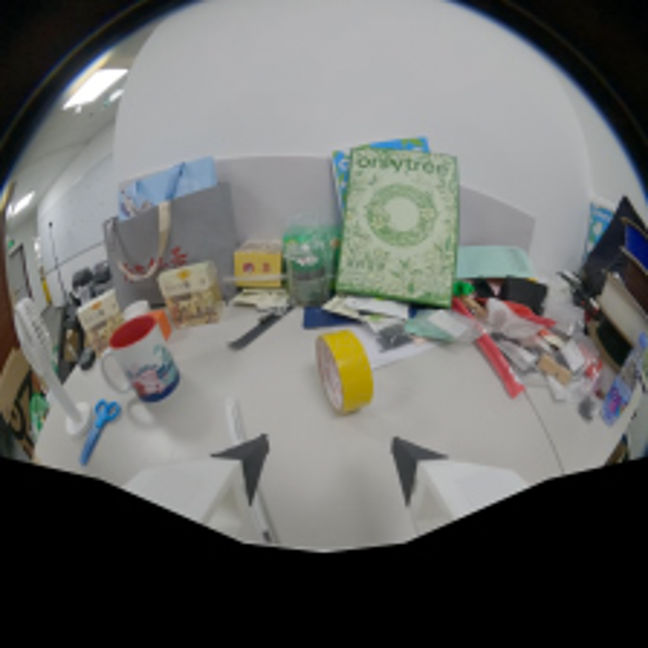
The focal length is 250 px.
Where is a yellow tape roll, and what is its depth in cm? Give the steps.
Location: (345, 368)
Edges: (333, 335), (358, 409)
Span in pixels = √((358 - 333)² + (409 - 335)²) = 78 px
Physical span ≈ 7.6 cm
Distance = focal length × physical span / span in pixels = 250 × 7.6 / 78 = 24.4 cm
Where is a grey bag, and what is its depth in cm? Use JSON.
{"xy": [198, 227], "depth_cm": 40.6}
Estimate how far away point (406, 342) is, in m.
0.365
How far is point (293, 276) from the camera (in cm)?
43.2
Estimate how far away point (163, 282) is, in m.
0.372
